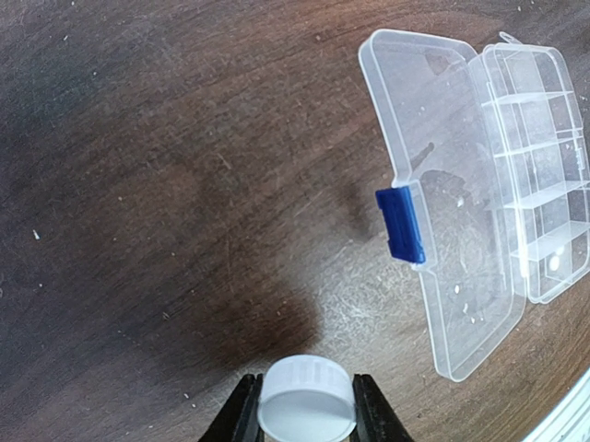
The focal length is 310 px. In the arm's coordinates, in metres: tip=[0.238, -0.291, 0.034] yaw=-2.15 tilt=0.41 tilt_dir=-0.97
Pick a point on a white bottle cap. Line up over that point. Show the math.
White bottle cap: at (306, 401)
Where the gripper would land: (306, 390)
Gap right in the image: about -0.003 m
Gap up in the image: about 0.009 m (measured in the arm's xy plane; from this camera angle, the point appears below the landing spot)
Image right, in the arm's axes = (cos(yaw), sin(yaw)) = (cos(-2.15), sin(-2.15)) = (-0.547, -0.837)
Image up, in the arm's axes = (-sin(yaw), cos(yaw)) = (0.837, -0.547)
Move = gap right * image right + gap up * image up = -0.003 * (-0.547, -0.837) + 0.009 * (0.837, -0.547) = (0.009, -0.002) m
Goal = tip + move = (0.238, -0.291) + (0.009, -0.002) = (0.247, -0.293) m
Distance to move = sqrt(0.009^2 + (-0.002)^2) = 0.009 m
Lined up already (within 0.02 m)? 0.009 < 0.02, so yes
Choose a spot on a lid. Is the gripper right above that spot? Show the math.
Lid: at (442, 212)
Where the gripper would land: (306, 390)
Gap right in the image: about 0.063 m
Gap up in the image: about 0.059 m
Image right, in the arm's axes = (cos(yaw), sin(yaw)) = (cos(-2.15), sin(-2.15)) = (-0.547, -0.837)
Image up, in the arm's axes = (-sin(yaw), cos(yaw)) = (0.837, -0.547)
Move = gap right * image right + gap up * image up = 0.063 * (-0.547, -0.837) + 0.059 * (0.837, -0.547) = (0.015, -0.085) m
Goal = tip + move = (0.238, -0.291) + (0.015, -0.085) = (0.253, -0.376) m
Distance to move = sqrt(0.015^2 + (-0.085)^2) = 0.086 m
Lined up (within 0.02 m)? 0.086 >= 0.02, so no
